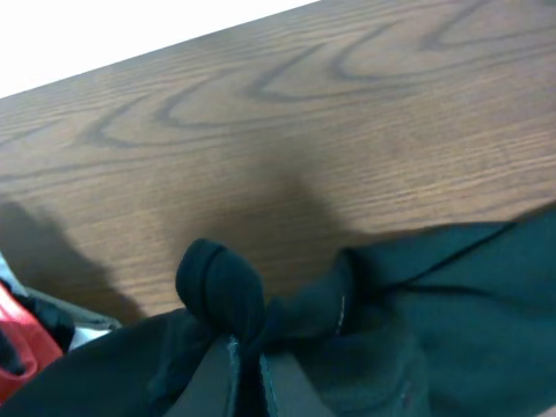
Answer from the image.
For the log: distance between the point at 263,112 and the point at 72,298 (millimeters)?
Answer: About 282 mm.
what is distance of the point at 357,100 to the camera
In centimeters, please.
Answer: Maybe 41.1 cm.
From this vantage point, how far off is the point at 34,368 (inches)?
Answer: I'd say 10.2 in.
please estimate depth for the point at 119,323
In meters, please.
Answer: The depth is 0.356 m.
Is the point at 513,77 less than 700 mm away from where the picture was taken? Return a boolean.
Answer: True
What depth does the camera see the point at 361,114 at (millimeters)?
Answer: Looks like 404 mm.
